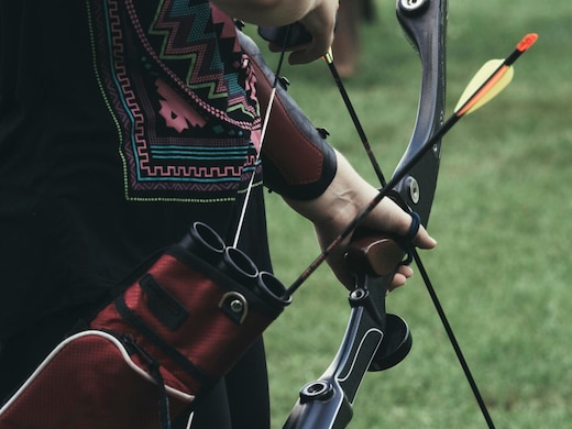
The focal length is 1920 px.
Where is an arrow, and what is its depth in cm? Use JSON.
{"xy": [464, 106], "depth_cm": 192.5}
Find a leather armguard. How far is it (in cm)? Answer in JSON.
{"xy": [288, 138], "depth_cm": 222.4}
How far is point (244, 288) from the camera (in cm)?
183.2
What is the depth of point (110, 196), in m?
1.96
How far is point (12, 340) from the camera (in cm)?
196.5
